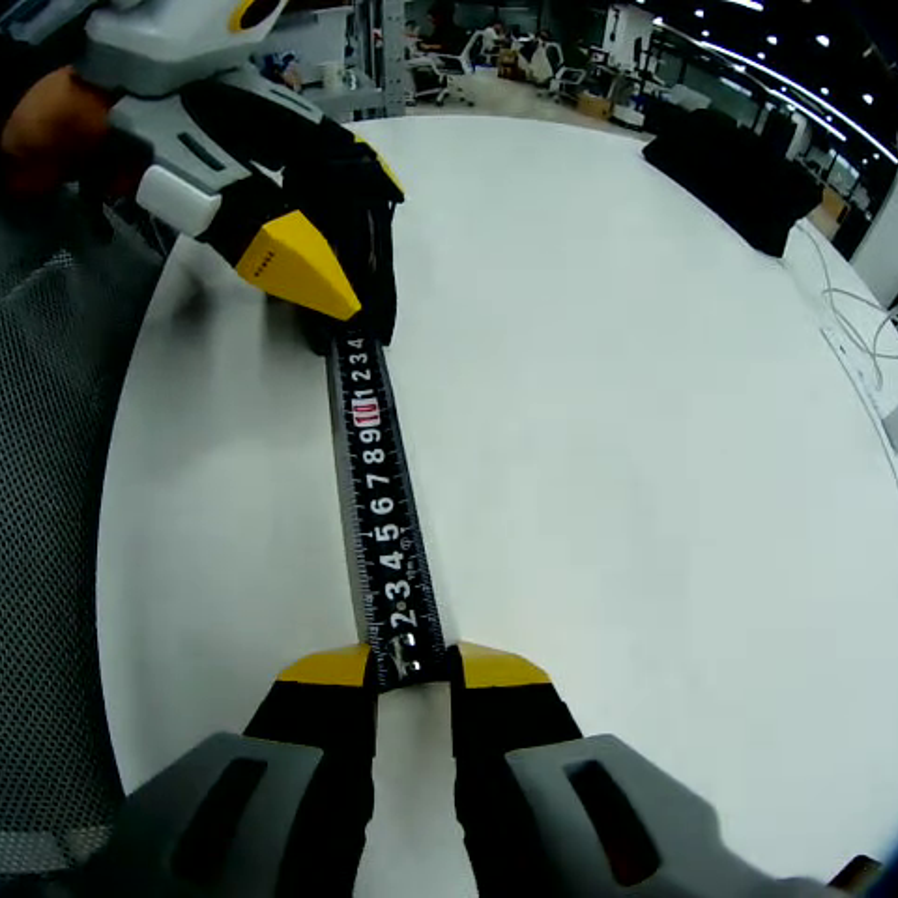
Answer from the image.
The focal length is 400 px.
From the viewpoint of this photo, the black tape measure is 130 millimeters away.
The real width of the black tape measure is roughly 24 millimeters.
